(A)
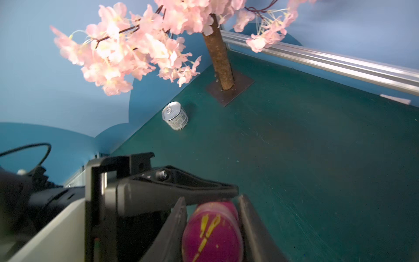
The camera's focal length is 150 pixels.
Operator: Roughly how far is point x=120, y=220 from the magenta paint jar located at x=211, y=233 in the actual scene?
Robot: approximately 77 millimetres
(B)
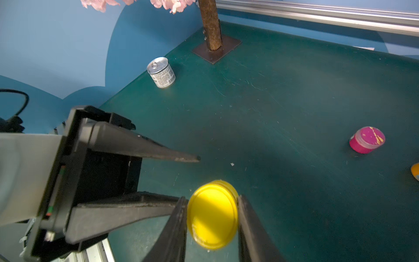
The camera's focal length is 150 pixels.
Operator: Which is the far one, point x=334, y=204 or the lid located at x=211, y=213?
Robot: point x=334, y=204
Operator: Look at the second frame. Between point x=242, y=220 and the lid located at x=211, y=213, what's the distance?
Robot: approximately 19 millimetres
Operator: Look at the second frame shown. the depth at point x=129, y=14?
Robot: approximately 504 millimetres
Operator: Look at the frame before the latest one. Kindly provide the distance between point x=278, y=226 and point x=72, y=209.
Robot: approximately 334 millimetres
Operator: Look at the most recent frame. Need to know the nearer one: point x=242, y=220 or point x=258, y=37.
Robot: point x=242, y=220
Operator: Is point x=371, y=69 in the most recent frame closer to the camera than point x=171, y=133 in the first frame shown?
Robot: yes
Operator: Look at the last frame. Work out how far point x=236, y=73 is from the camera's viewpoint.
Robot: approximately 467 millimetres
